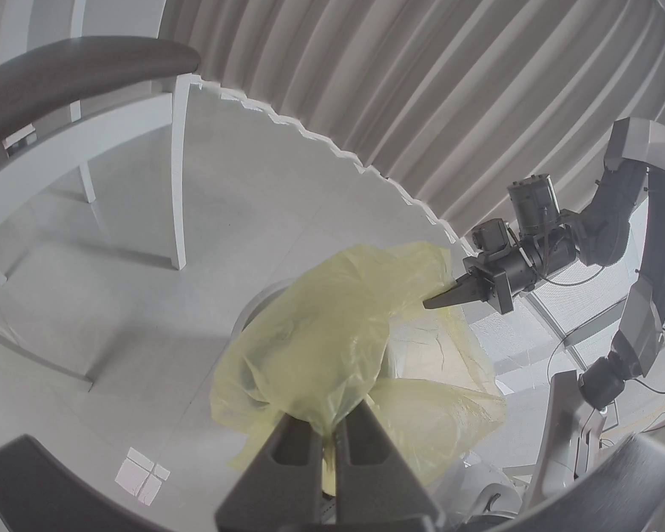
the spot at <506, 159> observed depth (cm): 96
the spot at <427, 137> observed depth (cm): 109
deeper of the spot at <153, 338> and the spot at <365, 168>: spot at <365, 168>
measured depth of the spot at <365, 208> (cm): 101
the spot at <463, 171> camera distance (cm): 112
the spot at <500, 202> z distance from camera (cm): 110
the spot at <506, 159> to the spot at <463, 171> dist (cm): 26
